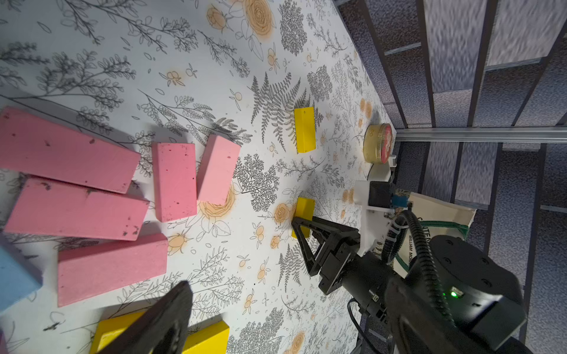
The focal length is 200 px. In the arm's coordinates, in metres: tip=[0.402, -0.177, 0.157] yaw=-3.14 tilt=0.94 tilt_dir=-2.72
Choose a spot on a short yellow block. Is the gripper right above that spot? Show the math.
Short yellow block: pixel (304, 113)
Spot straight below the gripper: (170, 223)
Offset right in the image ≈ 0.172 m
Offset up in the image ≈ 0.107 m
Image right, in the arm's axes = (cos(yaw), sin(yaw)) = (cos(-3.14), sin(-3.14)) = (-1.000, -0.002)
Image up, in the arm's axes = (-sin(yaw), cos(yaw)) = (0.002, -1.000)
Move = offset right · image right + offset up · image up = 0.172 · (-1.000, -0.002) + 0.107 · (0.002, -1.000) = (-0.172, -0.107) m
New position = tip + move = (0.402, -0.177) + (-0.172, -0.107) = (0.230, -0.284) m
Length of the move = √((-0.172)² + (-0.107)²) = 0.203 m
Lined up (within 0.02 m)? 0.203 ≥ 0.02, so no
